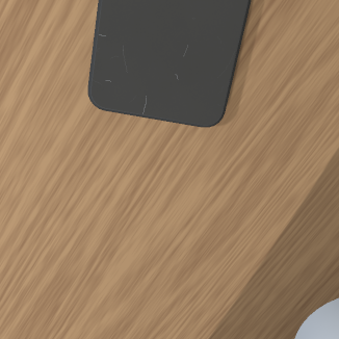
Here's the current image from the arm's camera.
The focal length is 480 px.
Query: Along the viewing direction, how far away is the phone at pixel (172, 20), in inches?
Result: That's 9.0 in.
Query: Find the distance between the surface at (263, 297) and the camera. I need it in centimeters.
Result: Close to 30.1 cm.
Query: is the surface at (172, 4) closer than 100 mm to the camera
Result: no
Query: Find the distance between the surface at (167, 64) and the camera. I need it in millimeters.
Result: Depth: 237 mm.
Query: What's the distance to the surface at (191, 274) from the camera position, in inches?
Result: Estimated at 11.5 in.
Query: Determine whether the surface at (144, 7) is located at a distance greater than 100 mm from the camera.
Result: yes
